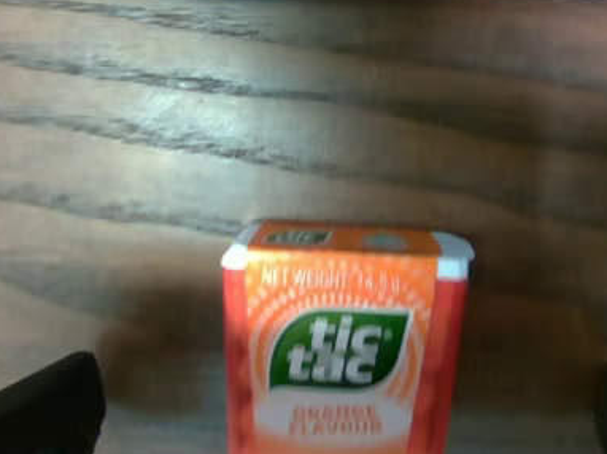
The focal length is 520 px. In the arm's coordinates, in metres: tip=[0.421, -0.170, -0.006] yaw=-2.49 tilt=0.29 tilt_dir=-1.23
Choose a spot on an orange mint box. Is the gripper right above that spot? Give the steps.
Orange mint box: at (345, 351)
Spot straight below the gripper: (339, 391)
Gap right in the picture ~ 0.000 m
Gap up in the picture ~ 0.015 m
Picture right, in the arm's axes = (cos(yaw), sin(yaw)) = (cos(-2.49), sin(-2.49)) = (-0.795, -0.606)
Picture up, in the arm's axes = (-sin(yaw), cos(yaw)) = (0.606, -0.795)
Move = gap right * picture right + gap up * picture up = 0.000 * (-0.795, -0.606) + 0.015 * (0.606, -0.795) = (0.009, -0.012) m
Target = tip + move = (0.421, -0.170) + (0.009, -0.012) = (0.430, -0.182) m
Distance to move = sqrt(0.009**2 + (-0.012)**2) = 0.015 m
Lined up (within 0.02 m)? 0.015 < 0.02, so yes
